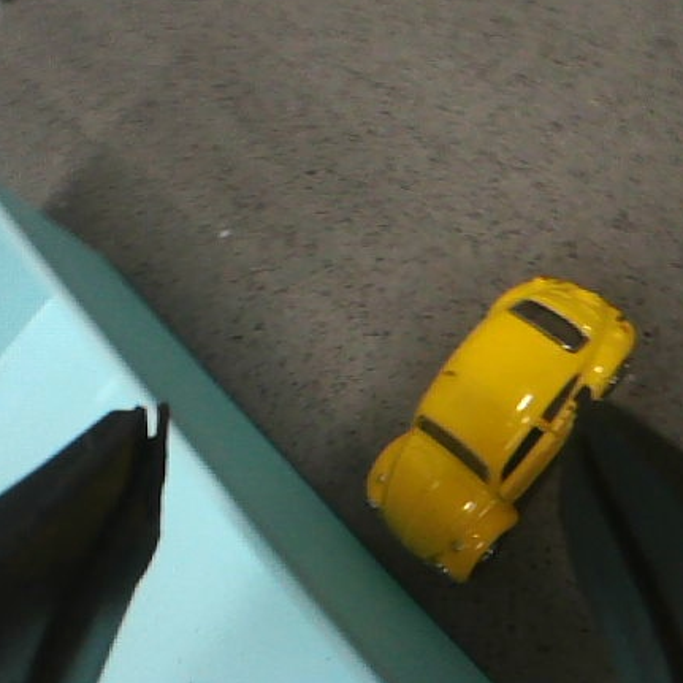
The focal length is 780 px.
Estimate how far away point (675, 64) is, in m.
0.303
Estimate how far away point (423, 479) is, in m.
0.248
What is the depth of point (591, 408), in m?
0.107
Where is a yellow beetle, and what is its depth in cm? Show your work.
Pixel: (552, 347)
Edge pixels: (406, 545), (589, 292)
Size in pixels = √((589 - 406)² + (545 - 292)²) = 312 px
Physical size ≈ 10.1 cm
Depth = focal length × physical size / size in pixels = 780 × 10.1 / 312 = 25.2 cm
